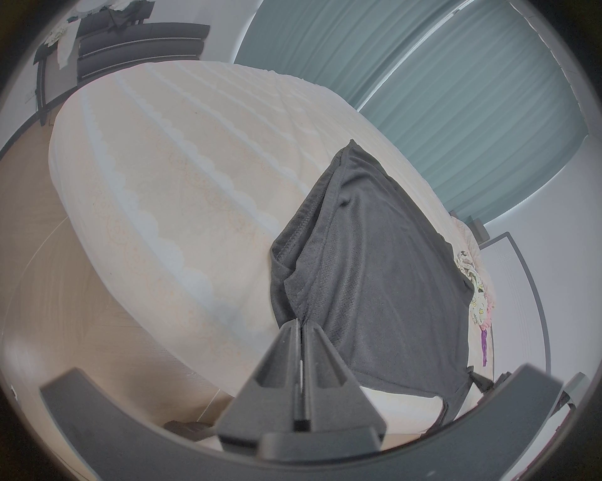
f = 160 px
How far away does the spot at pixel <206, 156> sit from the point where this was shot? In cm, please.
14.2 centimetres
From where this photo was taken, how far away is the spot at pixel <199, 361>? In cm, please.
7.7 centimetres
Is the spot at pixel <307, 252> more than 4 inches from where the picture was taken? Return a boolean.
true
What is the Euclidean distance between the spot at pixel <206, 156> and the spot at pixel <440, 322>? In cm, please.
43.1 centimetres
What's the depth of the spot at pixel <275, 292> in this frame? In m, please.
0.114 metres
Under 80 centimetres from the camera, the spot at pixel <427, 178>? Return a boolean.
false
